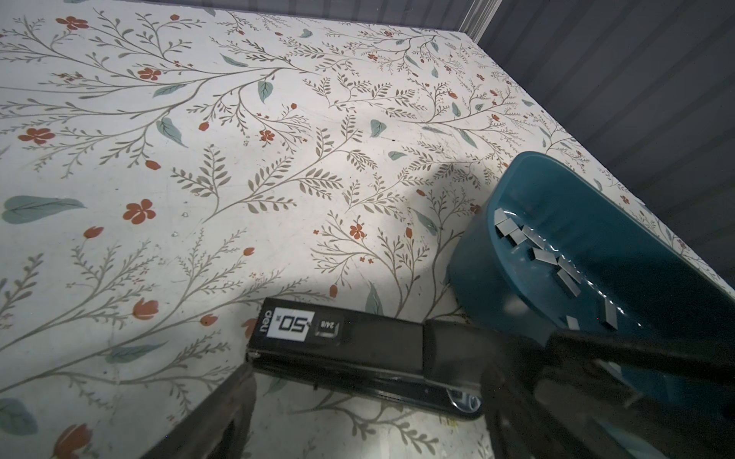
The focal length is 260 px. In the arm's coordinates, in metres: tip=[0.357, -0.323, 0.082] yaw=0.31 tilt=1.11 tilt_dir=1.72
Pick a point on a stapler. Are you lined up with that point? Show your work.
Stapler: at (338, 345)
Going straight down, the gripper lands at: (331, 394)
Gap right in the picture ≈ -0.006 m, after correcting for the viewing angle (in raw pixels, the point is right of the landing spot)
Gap up in the picture ≈ 0.015 m
Picture right, in the arm's axes = (cos(yaw), sin(yaw)) = (cos(0.31), sin(0.31)) = (0.952, 0.305)
Picture up, in the arm's axes = (-sin(yaw), cos(yaw)) = (-0.305, 0.952)
Move = gap right · picture right + gap up · picture up = -0.006 · (0.952, 0.305) + 0.015 · (-0.305, 0.952) = (-0.010, 0.012) m
New position = tip + move = (0.357, -0.323) + (-0.010, 0.012) = (0.347, -0.311) m
Distance to move = √((-0.010)² + 0.012²) = 0.016 m
Lined up (within 0.02 m)? 0.016 < 0.02, so yes
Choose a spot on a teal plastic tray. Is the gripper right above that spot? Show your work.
Teal plastic tray: at (497, 258)
Going straight down, the gripper lands at: (331, 394)
Gap right in the picture ≈ 0.080 m
Gap up in the picture ≈ 0.059 m
Picture right, in the arm's axes = (cos(yaw), sin(yaw)) = (cos(0.31), sin(0.31)) = (0.952, 0.305)
Picture up, in the arm's axes = (-sin(yaw), cos(yaw)) = (-0.305, 0.952)
Move = gap right · picture right + gap up · picture up = 0.080 · (0.952, 0.305) + 0.059 · (-0.305, 0.952) = (0.058, 0.081) m
New position = tip + move = (0.357, -0.323) + (0.058, 0.081) = (0.415, -0.242) m
Distance to move = √(0.058² + 0.081²) = 0.100 m
Lined up (within 0.02 m)? 0.100 ≥ 0.02, so no
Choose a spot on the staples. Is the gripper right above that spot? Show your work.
Staples: at (569, 282)
Going straight down, the gripper lands at: (331, 394)
Gap right in the picture ≈ 0.223 m
Gap up in the picture ≈ 0.088 m
Picture right, in the arm's axes = (cos(yaw), sin(yaw)) = (cos(0.31), sin(0.31)) = (0.952, 0.305)
Picture up, in the arm's axes = (-sin(yaw), cos(yaw)) = (-0.305, 0.952)
Move = gap right · picture right + gap up · picture up = 0.223 · (0.952, 0.305) + 0.088 · (-0.305, 0.952) = (0.185, 0.152) m
New position = tip + move = (0.357, -0.323) + (0.185, 0.152) = (0.542, -0.171) m
Distance to move = √(0.185² + 0.152²) = 0.239 m
Lined up (within 0.02 m)? 0.239 ≥ 0.02, so no
